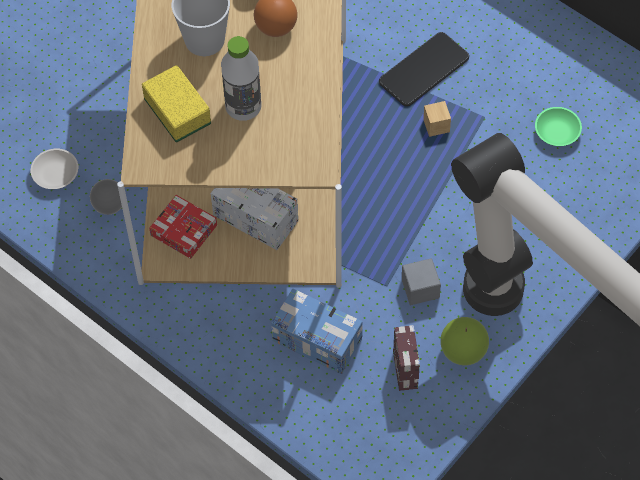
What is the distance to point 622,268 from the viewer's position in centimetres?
256.6

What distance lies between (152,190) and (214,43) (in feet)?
1.174

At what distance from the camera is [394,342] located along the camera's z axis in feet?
9.081

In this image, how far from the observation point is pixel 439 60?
10.103 ft

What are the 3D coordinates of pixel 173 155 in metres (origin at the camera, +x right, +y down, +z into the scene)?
(-0.216, -0.125, 2.641)

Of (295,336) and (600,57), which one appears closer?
(295,336)

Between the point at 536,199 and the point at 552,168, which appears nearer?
the point at 536,199

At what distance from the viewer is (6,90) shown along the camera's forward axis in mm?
3071

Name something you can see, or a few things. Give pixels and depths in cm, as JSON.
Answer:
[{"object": "box", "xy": [183, 226], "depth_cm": 289.5}]

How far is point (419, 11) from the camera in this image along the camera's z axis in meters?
3.143

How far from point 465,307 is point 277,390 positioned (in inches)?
13.04

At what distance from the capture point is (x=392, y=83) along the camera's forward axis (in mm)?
3057

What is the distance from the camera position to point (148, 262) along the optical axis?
9.492ft

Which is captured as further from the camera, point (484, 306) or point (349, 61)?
point (349, 61)

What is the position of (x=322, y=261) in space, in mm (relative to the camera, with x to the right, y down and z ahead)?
(4, 35, 2891)

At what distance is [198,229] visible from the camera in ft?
9.487

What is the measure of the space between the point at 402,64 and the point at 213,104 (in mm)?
504

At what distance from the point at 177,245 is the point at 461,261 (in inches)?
18.10
